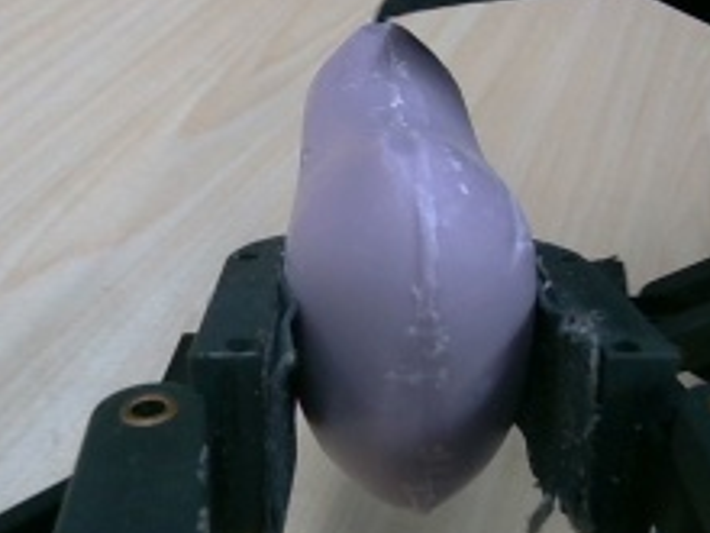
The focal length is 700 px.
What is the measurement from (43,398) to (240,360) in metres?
0.14

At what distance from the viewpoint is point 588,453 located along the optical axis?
0.253 ft

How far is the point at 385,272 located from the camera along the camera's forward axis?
8.1 cm

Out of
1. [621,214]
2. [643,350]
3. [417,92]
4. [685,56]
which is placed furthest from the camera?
[685,56]

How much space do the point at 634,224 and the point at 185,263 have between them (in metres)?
0.19

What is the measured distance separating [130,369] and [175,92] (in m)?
0.12

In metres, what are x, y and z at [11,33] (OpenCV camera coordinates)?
(-0.134, -0.091, 0.268)

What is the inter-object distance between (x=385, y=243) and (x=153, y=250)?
0.16m

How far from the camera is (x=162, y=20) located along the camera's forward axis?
29.6cm

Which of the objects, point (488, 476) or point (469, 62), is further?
point (469, 62)

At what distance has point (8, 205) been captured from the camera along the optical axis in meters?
0.22

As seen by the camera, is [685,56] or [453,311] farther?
[685,56]

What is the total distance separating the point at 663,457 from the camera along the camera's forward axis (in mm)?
76

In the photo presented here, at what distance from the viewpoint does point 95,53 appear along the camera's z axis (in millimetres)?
273

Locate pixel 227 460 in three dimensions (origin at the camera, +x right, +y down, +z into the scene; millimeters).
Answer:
(-14, 21, 77)

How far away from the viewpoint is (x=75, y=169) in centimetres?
23.6

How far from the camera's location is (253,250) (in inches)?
4.33

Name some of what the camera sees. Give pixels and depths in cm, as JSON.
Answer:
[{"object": "pale purple soap bar", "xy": [411, 289], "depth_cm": 7.9}]
